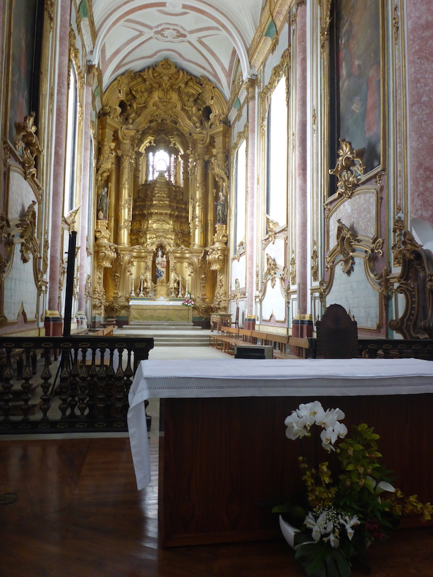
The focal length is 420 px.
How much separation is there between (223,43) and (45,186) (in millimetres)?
13372

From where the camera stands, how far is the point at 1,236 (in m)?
5.96

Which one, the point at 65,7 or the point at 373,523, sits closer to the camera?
the point at 373,523

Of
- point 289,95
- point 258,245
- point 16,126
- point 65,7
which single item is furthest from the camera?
point 258,245

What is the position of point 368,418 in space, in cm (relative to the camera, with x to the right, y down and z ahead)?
(84, 72, 236)

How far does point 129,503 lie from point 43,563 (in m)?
0.69

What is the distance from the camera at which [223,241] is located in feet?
64.3

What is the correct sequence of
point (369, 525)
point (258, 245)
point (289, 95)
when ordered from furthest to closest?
point (258, 245)
point (289, 95)
point (369, 525)

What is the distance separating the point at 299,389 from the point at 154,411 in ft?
10.6

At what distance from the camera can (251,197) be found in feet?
51.2

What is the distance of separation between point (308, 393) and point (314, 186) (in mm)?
8311

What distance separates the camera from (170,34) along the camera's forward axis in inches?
719

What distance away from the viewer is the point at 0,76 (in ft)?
19.1

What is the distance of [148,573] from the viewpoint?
1.86m

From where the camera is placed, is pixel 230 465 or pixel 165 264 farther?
pixel 165 264

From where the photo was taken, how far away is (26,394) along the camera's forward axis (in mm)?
4145

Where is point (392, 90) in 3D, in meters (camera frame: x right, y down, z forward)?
(2.76, -3.10, 6.64)

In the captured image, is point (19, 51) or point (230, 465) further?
point (19, 51)

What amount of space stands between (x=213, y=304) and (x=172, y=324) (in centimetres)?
350

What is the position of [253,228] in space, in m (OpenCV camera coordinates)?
(1.35, -2.20, 15.46)

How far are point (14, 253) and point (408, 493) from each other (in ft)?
20.3

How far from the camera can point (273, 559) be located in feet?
6.53

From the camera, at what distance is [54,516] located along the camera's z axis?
2377 mm
